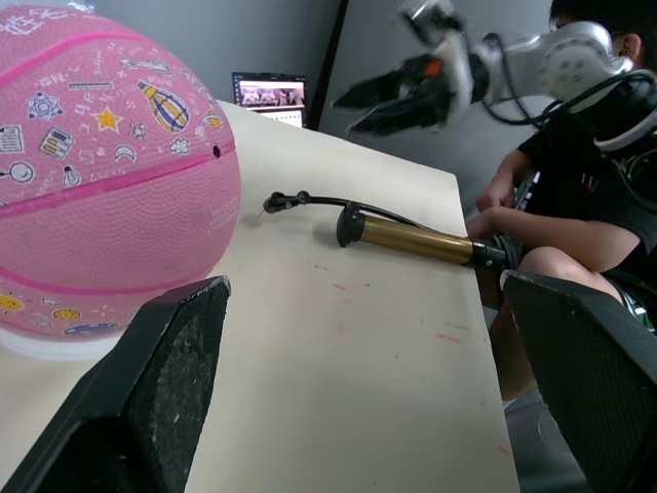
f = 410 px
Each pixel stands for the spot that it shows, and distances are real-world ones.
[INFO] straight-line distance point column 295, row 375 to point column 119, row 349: 20.2 centimeters.
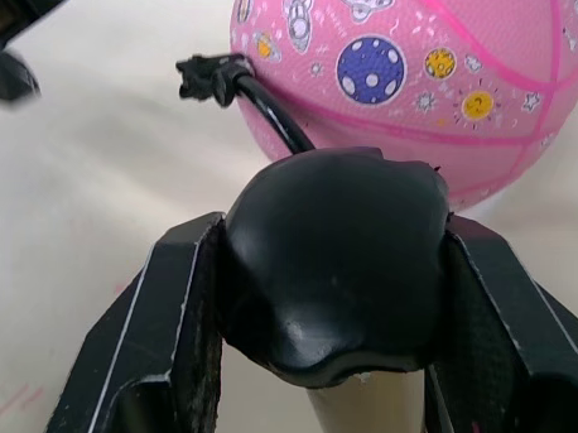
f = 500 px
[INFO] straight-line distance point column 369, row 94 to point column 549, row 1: 8.5 centimeters.
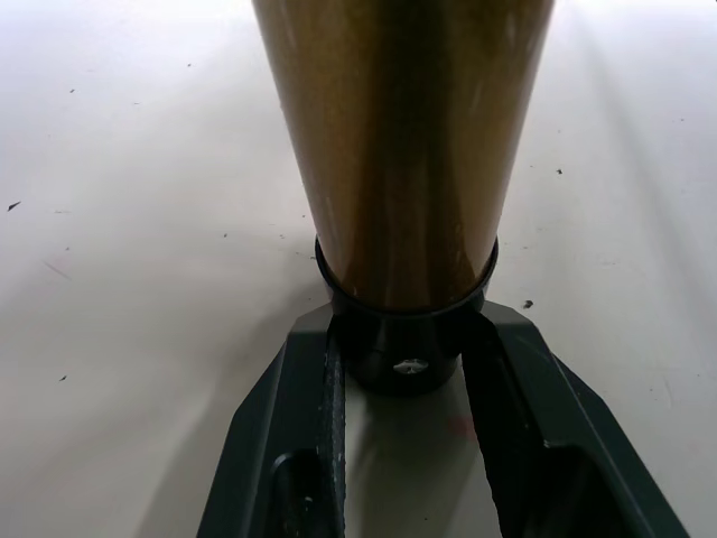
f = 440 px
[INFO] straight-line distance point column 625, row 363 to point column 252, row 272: 9.1 centimeters.
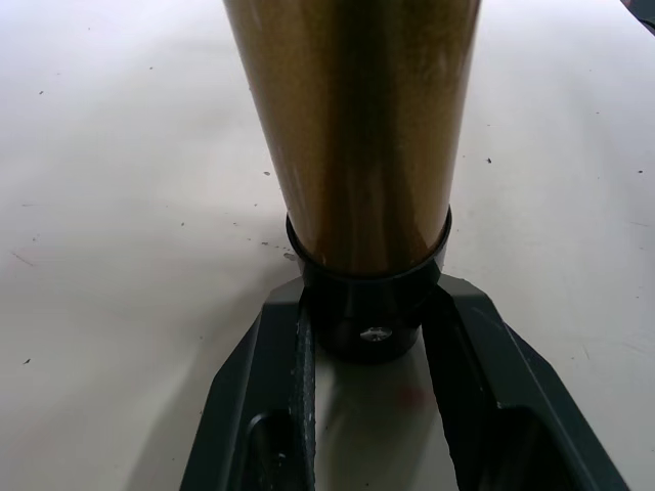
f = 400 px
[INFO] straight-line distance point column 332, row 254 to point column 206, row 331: 5.0 centimeters.
